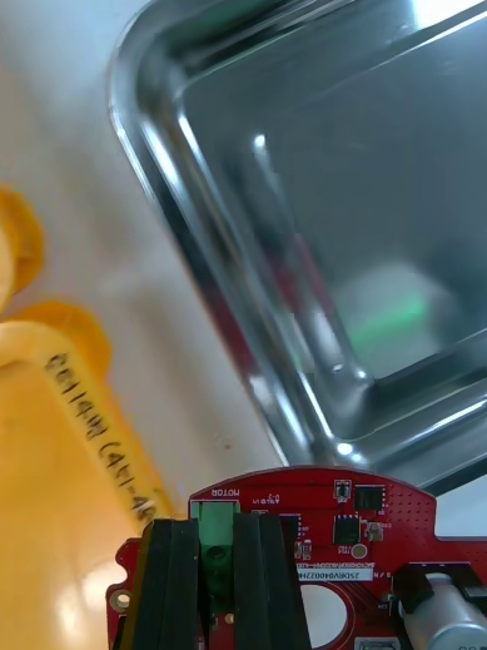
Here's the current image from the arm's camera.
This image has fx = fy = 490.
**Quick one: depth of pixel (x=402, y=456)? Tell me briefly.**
0.267 meters or so.

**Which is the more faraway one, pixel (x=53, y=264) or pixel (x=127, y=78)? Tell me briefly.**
The more distant is pixel (x=53, y=264).

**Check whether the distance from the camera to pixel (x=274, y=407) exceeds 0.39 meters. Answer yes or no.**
No.

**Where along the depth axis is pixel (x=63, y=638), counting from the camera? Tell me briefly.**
About 0.291 meters from the camera.

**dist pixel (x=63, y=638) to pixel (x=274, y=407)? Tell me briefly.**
Best guess: 0.189 meters.

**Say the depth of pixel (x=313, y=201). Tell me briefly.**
Roughly 0.235 meters.

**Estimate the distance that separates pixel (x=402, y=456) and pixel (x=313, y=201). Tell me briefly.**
Just about 0.142 meters.

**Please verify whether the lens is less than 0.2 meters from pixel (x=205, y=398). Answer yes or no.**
No.

